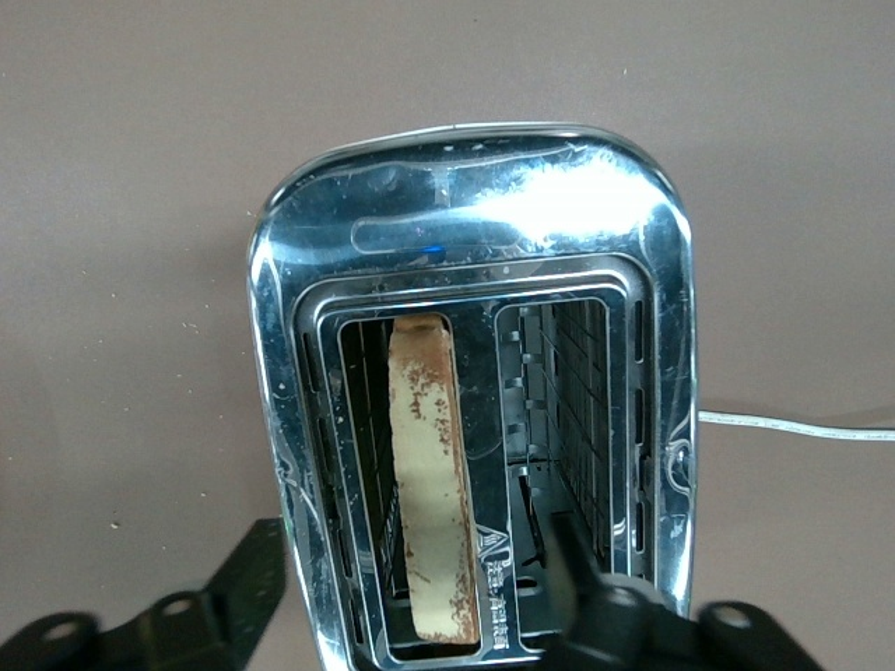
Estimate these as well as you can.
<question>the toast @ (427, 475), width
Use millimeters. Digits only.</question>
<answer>22</answer>
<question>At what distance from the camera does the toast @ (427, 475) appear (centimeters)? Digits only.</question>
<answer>17.0</answer>
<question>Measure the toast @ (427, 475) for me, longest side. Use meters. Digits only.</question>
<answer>0.113</answer>
